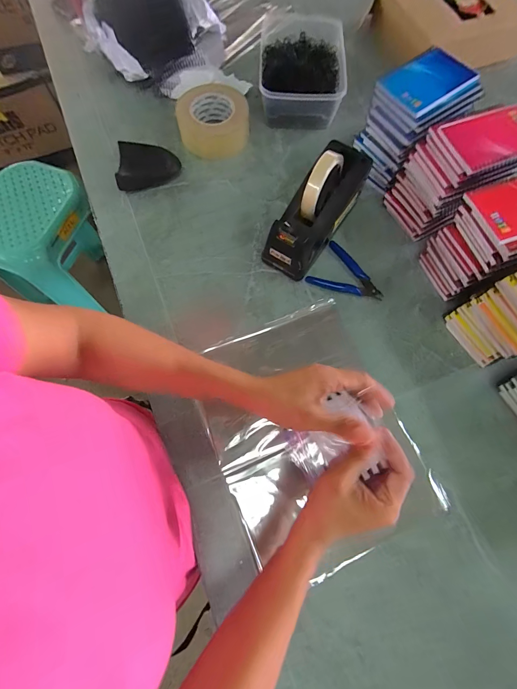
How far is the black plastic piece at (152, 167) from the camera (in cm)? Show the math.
Edge pixels: (115, 172), (181, 172)
Real span ≈ 11.6 cm
Span in the image = 181 - 115 = 66 px
Focal length ≈ 310 px
Depth = focal length × real span / span in the image = 310 × 11.6 / 66 = 54.5 cm
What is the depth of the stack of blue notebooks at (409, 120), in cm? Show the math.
Edge pixels: (368, 178), (479, 74)
Real span ≈ 25.8 cm
Span in the image = √((479 - 368)² + (178 - 74)²) = 152 px
Depth = focal length × real span / span in the image = 310 × 25.8 / 152 = 52.6 cm
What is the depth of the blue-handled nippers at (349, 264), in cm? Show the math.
Edge pixels: (305, 278), (381, 297)
Real span ≈ 13.0 cm
Span in the image = √((381 - 305)² + (297 - 278)²) = 78 px
Depth = focal length × real span / span in the image = 310 × 13.0 / 78 = 51.7 cm
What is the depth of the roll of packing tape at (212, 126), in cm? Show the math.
Edge pixels: (212, 83), (212, 159)
Real span ≈ 14.4 cm
Span in the image = 159 - 83 = 76 px
Depth = focal length × real span / span in the image = 310 × 14.4 / 76 = 58.7 cm
